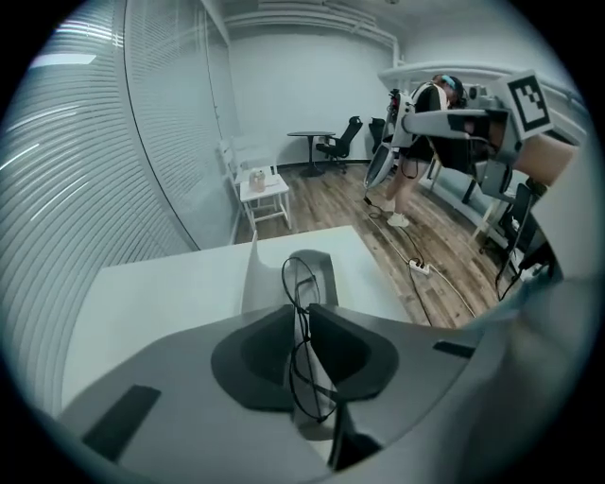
Could you work out the distance between the point at <207, 175> and the point at <418, 285>?
[A] 136.1 inches
[B] 17.1 inches
[C] 68.2 inches
[D] 34.1 inches
Answer: C
How far is the point at <227, 137> from where the picture was taken?
[A] 50.5 inches
[B] 398.0 inches
[C] 100.5 inches
[D] 200.0 inches
Answer: A
What's the range from the camera to the point at <418, 285>?
[A] 52.2 inches
[B] 32.9 inches
Answer: B
How far would I have to move to get from the point at <208, 176> to the point at <227, 137> in a straight line?
[A] 97.2 inches
[B] 31.0 inches
[C] 66.4 inches
[D] 45.4 inches
Answer: B
Which is closer to where the photo was taken from, the point at <359, 133> or the point at <208, 176>?
[A] the point at <359, 133>
[B] the point at <208, 176>
Answer: B
